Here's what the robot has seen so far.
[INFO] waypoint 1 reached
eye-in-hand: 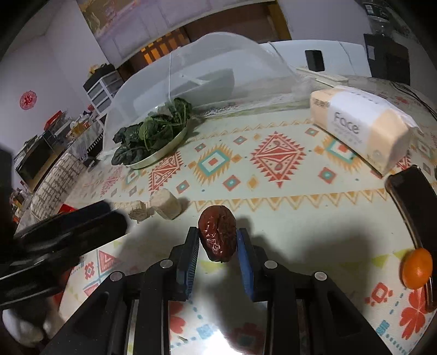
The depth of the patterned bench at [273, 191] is 16.9 centimeters.
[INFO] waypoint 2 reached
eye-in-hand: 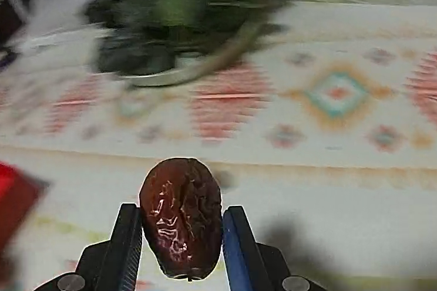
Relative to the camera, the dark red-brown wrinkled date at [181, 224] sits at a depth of 10.9 centimeters.
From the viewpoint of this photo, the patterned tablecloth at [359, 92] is 24.5 centimeters away.
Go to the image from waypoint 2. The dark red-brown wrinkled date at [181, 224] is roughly 2.6 centimeters across.
